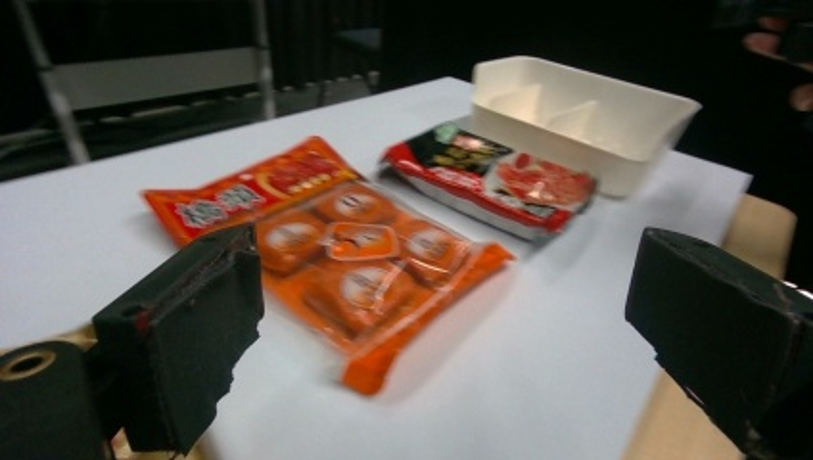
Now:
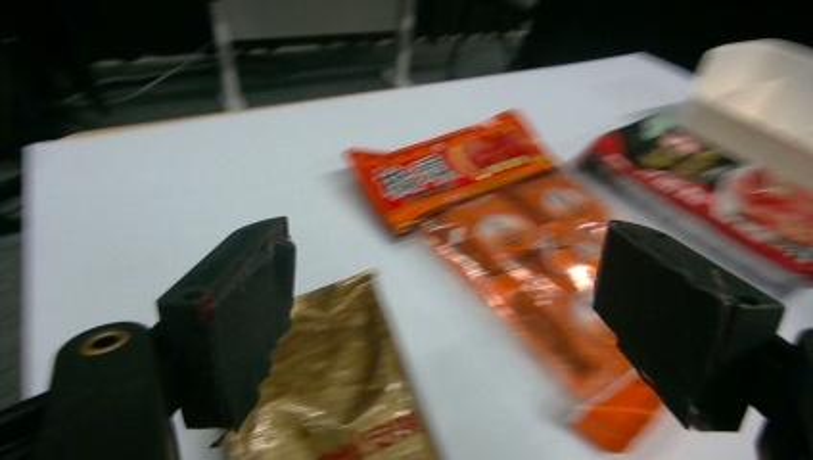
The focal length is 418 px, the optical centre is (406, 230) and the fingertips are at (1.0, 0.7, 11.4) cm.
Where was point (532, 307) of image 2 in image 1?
[315, 294]
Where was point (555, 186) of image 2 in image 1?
[351, 193]
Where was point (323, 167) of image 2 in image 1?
[132, 211]
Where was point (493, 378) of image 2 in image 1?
[279, 360]
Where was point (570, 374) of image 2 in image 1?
[340, 339]
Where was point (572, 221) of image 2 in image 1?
[360, 217]
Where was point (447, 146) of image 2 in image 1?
[253, 175]
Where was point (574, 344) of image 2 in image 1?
[345, 313]
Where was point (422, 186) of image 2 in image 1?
[227, 213]
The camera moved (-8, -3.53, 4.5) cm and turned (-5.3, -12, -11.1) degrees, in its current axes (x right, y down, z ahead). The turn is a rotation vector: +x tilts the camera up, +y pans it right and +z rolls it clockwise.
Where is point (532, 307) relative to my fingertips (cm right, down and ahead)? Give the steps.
In image 1: (315, 294)
Lens distortion: small
With the camera's turn undone = (315, 294) rotated by (5.3, 12, 11.1) degrees = (397, 244)
Shift in x = 397 - 532 = -135 px
Pixels from centre = 397 - 406 = -9 px
Depth = (focal length · move right - pixels from centre · move ahead) / shift = (418 · (-8) - (-9) · 4.5) / (-135) = (-3344 - (-40.5)) / (-135) = -3303.5 / (-135) = 24.5 cm
Right of the camera = (x - centre x) · depth / focal length = (532 - 406) · 24.5 / 418 = 7.4 cm
Down from the camera = (y - centre y) · depth / focal length = (307 - 230) · 24.5 / 418 = 4.5 cm
From the fingertips = (right, down, depth) - fingertips = (7.4, 4.5, 24.5) - (1.0, 0.7, 11.4) = (6.4, 3.8, 13.1) cm
Between the fingers? no
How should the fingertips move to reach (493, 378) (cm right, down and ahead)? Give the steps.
In image 1: (279, 360)
Lens distortion: small
With the camera's turn undone = (279, 360) rotated by (5.3, 12, 11.1) degrees = (354, 297)
Shift in x = 354 - 493 = -139 px
Pixels from centre = 354 - 406 = -52 px
Depth = (focal length · move right - pixels from centre · move ahead) / shift = (418 · (-8) - (-52) · 4.5) / (-139) = (-3344 - (-234)) / (-139) = -3110 / (-139) = 22.4 cm
Right of the camera = (x - centre x) · depth / focal length = (493 - 406) · 22.4 / 418 = 4.7 cm
Down from the camera = (y - centre y) · depth / focal length = (378 - 230) · 22.4 / 418 = 7.9 cm
From the fingertips = (right, down, depth) - fingertips = (4.7, 7.9, 22.4) - (1.0, 0.7, 11.4) = (3.7, 7.2, 11.0) cm
Between the fingers? no
